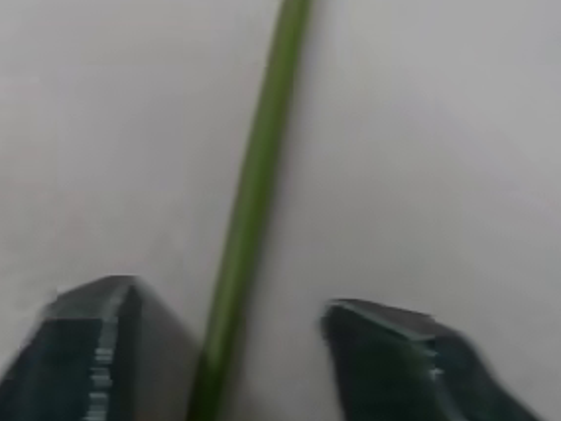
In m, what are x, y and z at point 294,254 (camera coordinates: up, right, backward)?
(-0.006, 0.002, -0.105)

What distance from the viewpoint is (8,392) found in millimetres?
68

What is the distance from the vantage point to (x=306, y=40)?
116mm

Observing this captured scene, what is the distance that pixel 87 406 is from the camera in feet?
0.214

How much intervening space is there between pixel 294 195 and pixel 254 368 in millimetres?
25

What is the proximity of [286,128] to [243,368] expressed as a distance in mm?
35

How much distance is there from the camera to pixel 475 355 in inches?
3.38

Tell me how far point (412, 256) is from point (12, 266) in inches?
2.13

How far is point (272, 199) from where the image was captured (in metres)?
0.108

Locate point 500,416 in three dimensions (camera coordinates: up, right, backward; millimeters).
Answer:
(-19, 20, -73)

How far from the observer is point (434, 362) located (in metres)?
0.080

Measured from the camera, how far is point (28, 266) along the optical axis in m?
0.102

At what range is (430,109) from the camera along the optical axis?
0.115 m

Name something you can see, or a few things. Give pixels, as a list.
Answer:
- hanger [264,111]

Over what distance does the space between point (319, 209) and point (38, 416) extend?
0.054 m
